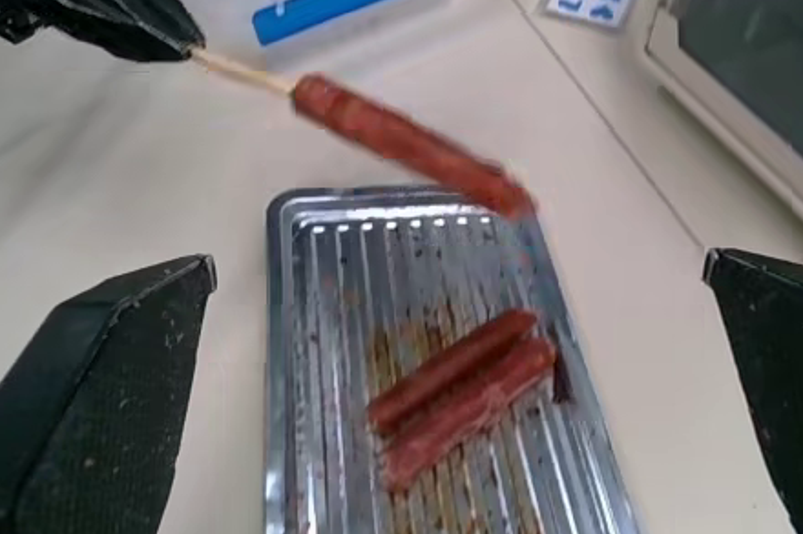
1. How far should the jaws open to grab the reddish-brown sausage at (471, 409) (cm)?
2 cm.
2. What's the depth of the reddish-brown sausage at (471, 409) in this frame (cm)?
29 cm.
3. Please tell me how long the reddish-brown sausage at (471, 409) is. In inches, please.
4 in.
